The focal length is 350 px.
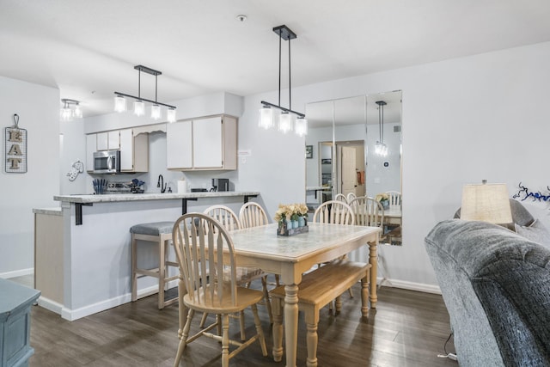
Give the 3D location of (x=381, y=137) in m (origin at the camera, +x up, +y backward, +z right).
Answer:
(0.52, -3.95, 1.21)

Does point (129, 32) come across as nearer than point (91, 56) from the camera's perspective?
Yes

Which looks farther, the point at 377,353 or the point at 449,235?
the point at 377,353

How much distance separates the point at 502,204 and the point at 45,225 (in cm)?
371

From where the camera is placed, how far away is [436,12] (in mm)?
2537

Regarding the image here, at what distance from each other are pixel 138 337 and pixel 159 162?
154 inches

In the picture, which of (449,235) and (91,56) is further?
(91,56)

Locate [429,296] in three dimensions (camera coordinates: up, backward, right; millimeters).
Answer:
(-1136, -3494, 1557)

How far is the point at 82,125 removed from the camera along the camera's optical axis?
665 cm

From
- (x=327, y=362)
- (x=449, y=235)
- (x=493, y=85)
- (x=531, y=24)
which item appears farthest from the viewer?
(x=493, y=85)

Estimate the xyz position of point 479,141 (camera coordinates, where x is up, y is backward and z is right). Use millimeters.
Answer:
(412, -3383, 2003)

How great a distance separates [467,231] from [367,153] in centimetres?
294

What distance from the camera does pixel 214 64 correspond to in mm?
3662

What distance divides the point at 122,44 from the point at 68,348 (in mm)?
2484

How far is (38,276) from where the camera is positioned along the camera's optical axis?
3.32m

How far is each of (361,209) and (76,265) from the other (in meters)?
2.91

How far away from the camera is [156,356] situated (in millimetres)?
2293

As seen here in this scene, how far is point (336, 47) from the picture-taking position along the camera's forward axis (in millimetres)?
3203

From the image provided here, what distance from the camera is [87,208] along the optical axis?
303cm

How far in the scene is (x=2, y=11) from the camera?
98.9 inches

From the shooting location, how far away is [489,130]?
3.34 meters

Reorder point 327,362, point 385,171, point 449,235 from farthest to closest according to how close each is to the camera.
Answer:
point 385,171, point 327,362, point 449,235

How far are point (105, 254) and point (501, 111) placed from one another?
12.9 ft
